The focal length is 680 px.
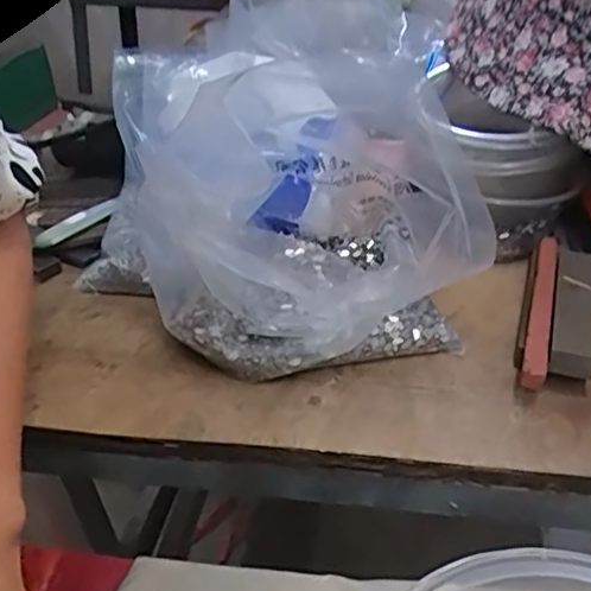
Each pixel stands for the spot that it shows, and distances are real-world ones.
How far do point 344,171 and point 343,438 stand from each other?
163 millimetres

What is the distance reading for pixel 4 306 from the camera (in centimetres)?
32.7

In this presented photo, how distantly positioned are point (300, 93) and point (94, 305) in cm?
19.1

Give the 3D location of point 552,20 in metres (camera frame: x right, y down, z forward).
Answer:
(0.157, -0.168, 0.403)

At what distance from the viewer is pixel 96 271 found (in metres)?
0.455

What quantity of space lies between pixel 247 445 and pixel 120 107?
0.832ft

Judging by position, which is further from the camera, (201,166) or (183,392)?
(201,166)

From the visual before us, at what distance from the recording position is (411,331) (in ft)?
1.274

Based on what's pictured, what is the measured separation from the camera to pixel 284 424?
34.8 centimetres

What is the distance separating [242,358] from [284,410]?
36mm

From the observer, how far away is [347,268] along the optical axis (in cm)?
41.9

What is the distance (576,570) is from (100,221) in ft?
1.271

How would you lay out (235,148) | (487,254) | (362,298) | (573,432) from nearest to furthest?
(487,254), (573,432), (362,298), (235,148)

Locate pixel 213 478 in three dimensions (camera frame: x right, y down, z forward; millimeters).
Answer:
(-47, 105, 394)

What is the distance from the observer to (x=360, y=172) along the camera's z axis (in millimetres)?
422

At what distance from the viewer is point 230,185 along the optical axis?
1.431ft

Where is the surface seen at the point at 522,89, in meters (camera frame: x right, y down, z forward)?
(0.141, -0.128, 0.412)

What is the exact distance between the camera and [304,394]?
1.215 feet

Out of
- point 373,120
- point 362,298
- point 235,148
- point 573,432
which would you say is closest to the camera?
point 573,432

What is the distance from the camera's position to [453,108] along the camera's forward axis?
44.9cm

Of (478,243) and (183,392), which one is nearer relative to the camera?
(478,243)

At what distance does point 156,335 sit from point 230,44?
0.224 meters
